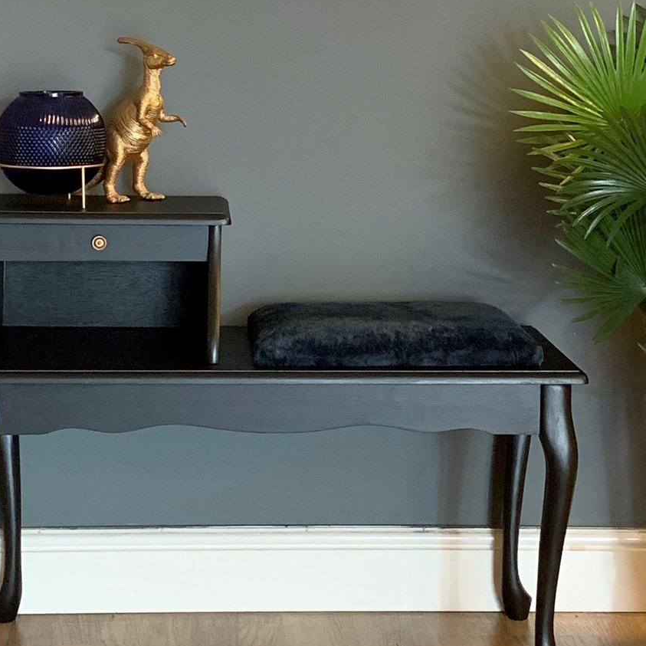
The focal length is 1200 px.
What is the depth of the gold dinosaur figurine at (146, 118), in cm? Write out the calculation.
Endpoints: (142, 39), (122, 203)
Physical span ≈ 32.8 cm
Span in pixels = √((142 - 122)² + (203 - 39)²) = 165 px
Depth = focal length × physical span / span in pixels = 1200 × 32.8 / 165 = 238.5 cm
